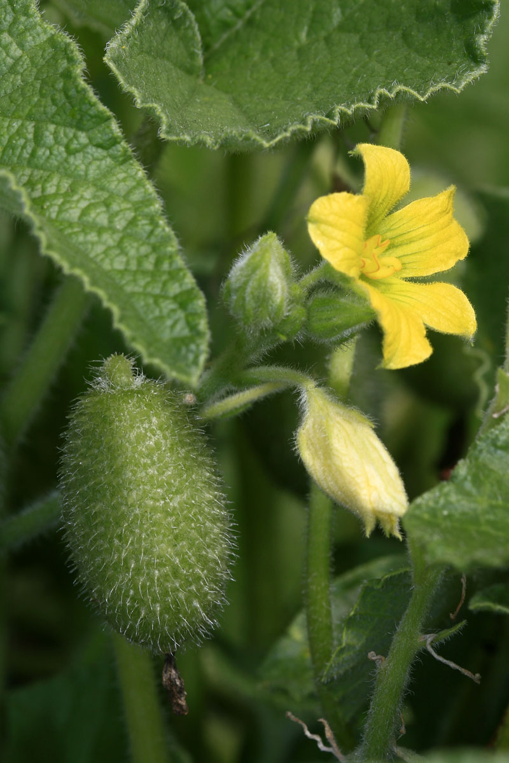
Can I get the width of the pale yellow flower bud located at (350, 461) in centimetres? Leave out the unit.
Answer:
1.0
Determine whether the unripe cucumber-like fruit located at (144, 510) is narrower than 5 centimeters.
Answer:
Yes
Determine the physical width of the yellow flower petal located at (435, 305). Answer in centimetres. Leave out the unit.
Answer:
0.7
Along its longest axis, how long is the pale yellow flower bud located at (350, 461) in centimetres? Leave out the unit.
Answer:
2.4
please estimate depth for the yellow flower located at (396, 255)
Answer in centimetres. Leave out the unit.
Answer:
20.1
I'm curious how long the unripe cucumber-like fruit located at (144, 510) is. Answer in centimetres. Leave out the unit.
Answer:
4.2
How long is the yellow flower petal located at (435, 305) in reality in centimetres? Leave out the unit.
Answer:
1.5
